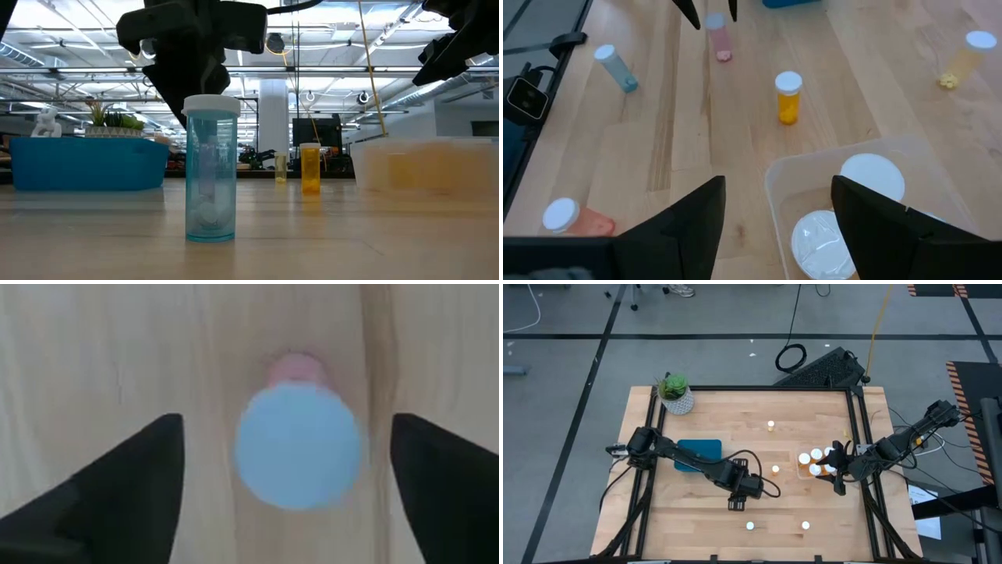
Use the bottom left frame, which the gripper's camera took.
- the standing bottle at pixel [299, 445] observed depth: 0.099 m
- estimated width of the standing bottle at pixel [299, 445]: 0.026 m
